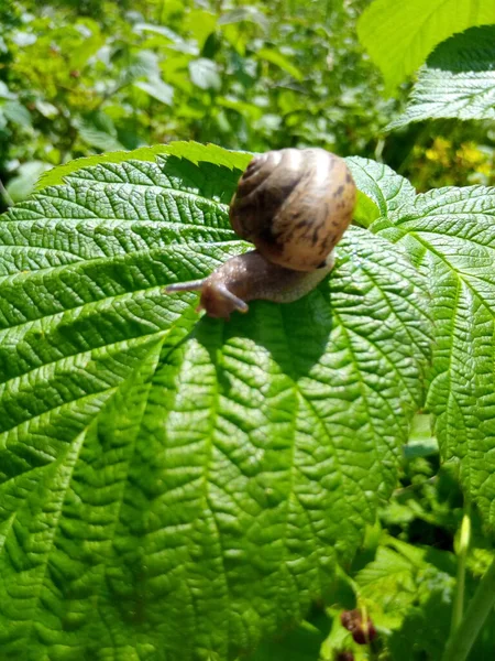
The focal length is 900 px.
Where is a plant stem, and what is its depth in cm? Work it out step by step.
Location: (461, 570)
Opposite edges: (452, 634), (468, 506)
Apparent size = √((468 - 452)² + (634 - 506)²) = 129 px
Real size ≈ 3.0 cm
Depth = focal length · real size / apparent size = 900 · 3.0 / 129 = 20.9 cm
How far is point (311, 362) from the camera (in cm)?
15.8
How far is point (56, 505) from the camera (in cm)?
15.4
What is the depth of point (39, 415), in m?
0.159
